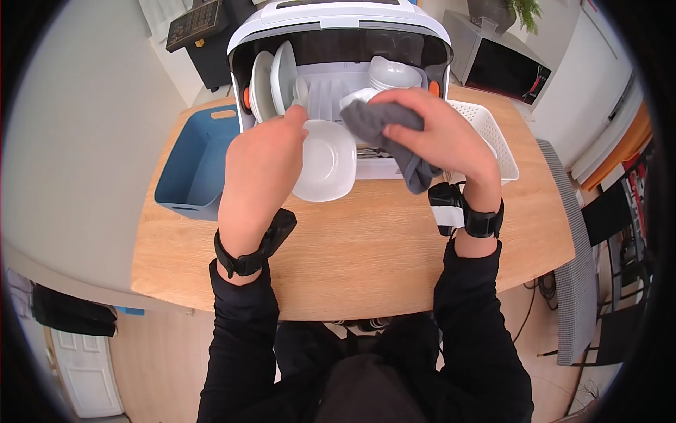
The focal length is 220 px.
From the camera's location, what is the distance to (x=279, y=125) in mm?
183

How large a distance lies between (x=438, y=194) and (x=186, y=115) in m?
0.79

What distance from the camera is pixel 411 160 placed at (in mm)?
226

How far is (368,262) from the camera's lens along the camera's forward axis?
1.134ft

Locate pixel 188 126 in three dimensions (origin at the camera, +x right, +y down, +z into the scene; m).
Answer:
(-0.333, -0.186, 0.401)

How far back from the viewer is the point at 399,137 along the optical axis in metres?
0.21

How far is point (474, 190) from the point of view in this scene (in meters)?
0.18

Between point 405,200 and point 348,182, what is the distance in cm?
16.1

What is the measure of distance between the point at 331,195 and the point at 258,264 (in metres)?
0.13

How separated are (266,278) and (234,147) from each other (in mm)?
172

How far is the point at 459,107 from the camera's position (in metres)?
0.38

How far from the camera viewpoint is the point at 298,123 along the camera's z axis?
0.20 metres

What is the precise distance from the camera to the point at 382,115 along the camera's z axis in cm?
21.0

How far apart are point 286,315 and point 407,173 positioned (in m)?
0.29

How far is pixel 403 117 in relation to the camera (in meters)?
0.21

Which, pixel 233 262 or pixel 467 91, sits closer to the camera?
pixel 233 262

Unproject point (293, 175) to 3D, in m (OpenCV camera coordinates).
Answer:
(-0.034, -0.028, 0.201)

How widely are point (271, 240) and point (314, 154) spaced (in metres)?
0.12

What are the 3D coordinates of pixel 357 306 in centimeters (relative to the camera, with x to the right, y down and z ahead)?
(4.3, 16.0, 31.9)
